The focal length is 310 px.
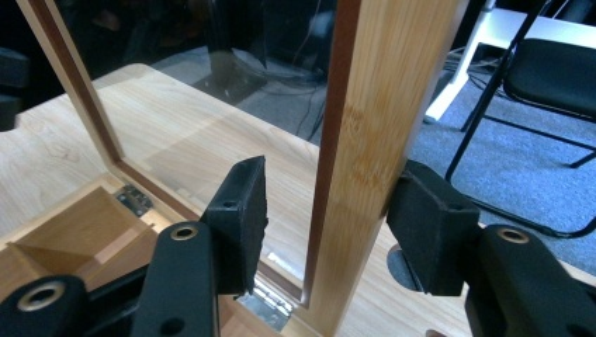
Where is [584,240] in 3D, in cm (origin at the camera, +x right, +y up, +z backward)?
(92.3, -23.5, -97.9)

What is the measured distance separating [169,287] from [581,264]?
1.275 meters

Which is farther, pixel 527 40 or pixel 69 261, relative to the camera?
pixel 527 40

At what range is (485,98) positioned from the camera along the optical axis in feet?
2.954

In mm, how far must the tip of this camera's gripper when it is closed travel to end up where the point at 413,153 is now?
1232

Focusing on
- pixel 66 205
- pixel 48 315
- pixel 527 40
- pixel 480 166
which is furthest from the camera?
pixel 480 166

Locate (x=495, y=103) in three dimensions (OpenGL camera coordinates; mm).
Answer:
(973, 319, -1491)

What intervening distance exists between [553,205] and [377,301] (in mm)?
1161

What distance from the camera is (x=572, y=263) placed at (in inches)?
36.61

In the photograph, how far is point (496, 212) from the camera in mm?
1047

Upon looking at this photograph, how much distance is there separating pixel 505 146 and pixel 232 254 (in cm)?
149.4

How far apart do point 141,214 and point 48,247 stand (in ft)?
0.263

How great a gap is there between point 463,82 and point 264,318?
1.698 metres

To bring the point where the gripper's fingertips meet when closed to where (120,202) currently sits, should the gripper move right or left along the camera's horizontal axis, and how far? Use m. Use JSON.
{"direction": "left", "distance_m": 0.152}

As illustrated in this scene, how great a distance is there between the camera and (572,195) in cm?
109.7

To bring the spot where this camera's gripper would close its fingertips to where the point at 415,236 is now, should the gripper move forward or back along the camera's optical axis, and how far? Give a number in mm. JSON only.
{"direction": "back", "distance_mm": 30}

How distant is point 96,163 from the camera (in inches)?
14.70

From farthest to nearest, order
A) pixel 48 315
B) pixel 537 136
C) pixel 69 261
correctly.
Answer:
pixel 537 136 → pixel 69 261 → pixel 48 315

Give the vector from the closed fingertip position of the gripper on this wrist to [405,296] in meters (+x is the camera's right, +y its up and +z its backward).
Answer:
(0.085, -0.105, -0.151)

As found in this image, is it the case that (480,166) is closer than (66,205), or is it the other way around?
(66,205)

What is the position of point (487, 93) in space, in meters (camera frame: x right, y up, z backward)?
(0.559, 0.221, -0.896)

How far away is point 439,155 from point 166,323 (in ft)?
4.401

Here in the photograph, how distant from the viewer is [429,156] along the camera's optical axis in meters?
1.237

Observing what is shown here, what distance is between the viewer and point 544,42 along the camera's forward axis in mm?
944

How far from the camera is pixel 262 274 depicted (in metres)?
0.192

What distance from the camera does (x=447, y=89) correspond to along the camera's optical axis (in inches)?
59.05

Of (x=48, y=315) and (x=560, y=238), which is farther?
(x=560, y=238)
